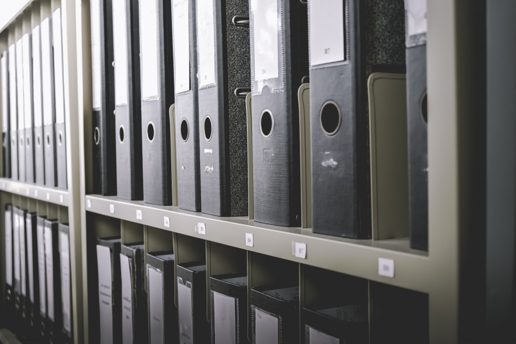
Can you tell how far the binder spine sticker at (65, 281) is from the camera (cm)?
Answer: It's roughly 120.1cm from the lens.
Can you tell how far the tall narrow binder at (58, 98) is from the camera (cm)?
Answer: It's roughly 118.9cm from the lens.
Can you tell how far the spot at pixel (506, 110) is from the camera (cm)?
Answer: It's roughly 59.3cm from the lens.
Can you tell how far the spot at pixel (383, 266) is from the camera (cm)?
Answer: It's roughly 63.6cm from the lens.
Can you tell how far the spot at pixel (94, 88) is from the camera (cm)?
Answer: It's roughly 108.8cm from the lens.
